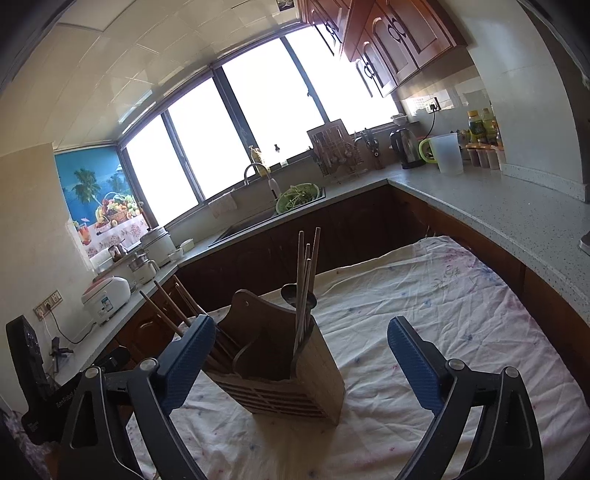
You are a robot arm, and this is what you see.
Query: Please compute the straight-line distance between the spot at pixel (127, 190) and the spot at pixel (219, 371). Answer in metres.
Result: approx. 2.442 metres
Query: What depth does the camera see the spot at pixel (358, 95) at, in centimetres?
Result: approx. 149.4 centimetres
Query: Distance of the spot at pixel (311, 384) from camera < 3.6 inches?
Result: no
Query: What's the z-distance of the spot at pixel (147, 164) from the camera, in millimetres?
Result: approx. 1855 millimetres
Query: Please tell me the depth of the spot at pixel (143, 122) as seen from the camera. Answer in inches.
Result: approx. 64.1 inches
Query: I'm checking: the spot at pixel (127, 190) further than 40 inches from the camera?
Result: yes
